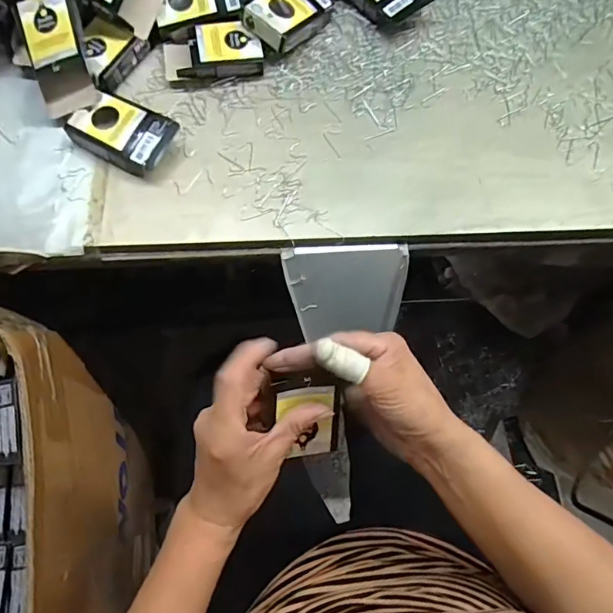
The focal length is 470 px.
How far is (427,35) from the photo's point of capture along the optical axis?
0.499 metres

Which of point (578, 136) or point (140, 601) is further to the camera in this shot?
point (578, 136)

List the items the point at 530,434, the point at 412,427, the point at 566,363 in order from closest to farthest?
the point at 412,427, the point at 566,363, the point at 530,434

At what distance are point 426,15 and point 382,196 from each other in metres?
0.227

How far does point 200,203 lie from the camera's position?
0.442m

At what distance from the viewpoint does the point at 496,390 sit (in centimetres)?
101.2

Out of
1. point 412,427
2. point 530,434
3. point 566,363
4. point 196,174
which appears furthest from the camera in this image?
point 530,434

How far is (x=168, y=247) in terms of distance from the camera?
0.434 meters

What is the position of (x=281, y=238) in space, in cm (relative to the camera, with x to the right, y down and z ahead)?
(-2.3, -6.1, 42.8)

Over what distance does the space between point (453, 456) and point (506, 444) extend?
889 mm

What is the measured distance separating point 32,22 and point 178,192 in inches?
7.87

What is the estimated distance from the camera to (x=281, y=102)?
18.77 inches

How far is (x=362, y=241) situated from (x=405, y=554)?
290 mm

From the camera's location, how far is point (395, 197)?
439mm

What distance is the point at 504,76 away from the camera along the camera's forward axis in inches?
18.98

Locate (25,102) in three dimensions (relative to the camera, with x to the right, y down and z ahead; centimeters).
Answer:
(-28.4, -20.5, 48.2)

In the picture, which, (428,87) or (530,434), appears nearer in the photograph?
(428,87)

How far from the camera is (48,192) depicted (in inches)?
17.60

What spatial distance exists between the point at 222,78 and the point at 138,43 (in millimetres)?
91

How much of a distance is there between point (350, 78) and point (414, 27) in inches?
3.77

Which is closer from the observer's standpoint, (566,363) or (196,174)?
(196,174)

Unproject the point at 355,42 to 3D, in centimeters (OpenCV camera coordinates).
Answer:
(5.1, -27.8, 49.9)

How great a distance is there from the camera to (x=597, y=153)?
1.481ft
